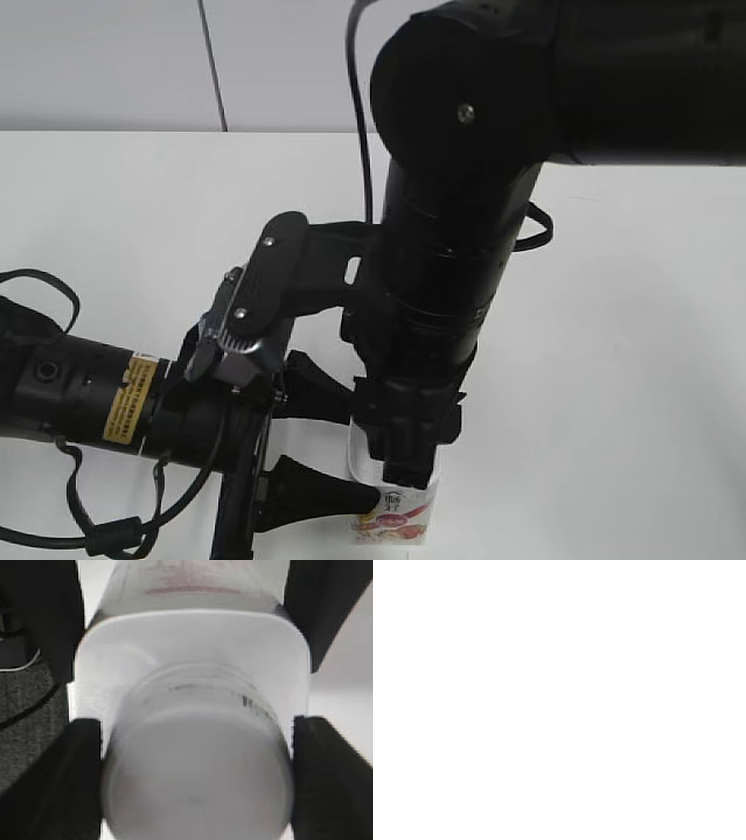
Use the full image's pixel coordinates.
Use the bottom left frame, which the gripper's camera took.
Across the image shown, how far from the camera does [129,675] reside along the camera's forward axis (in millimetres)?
137

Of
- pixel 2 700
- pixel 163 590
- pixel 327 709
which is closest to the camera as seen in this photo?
pixel 163 590

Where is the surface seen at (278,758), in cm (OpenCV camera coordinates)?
(1.8, 1.1, 11.3)

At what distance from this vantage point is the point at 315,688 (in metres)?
0.239

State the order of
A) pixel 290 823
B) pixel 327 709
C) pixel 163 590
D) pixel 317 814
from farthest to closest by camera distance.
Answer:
pixel 327 709 → pixel 163 590 → pixel 290 823 → pixel 317 814

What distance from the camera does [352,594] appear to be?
129 mm

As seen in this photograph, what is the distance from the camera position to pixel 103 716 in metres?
0.141

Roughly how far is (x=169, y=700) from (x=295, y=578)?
57 mm

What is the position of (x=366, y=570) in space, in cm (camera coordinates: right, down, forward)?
(3.9, -2.8, 12.2)

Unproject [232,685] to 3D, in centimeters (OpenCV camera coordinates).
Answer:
(1.0, -0.3, 11.9)

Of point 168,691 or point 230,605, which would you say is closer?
point 168,691

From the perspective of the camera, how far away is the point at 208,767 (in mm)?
114

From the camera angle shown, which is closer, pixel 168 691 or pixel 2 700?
pixel 168 691

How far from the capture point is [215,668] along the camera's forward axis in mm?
130

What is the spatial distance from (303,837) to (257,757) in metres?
0.017

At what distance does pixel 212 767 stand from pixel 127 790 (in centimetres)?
1.7

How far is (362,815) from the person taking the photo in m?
0.083

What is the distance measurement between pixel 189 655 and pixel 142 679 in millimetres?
12

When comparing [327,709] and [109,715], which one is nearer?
[109,715]

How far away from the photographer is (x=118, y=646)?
0.134 metres

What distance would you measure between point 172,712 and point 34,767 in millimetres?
27

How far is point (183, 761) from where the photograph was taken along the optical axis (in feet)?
0.371
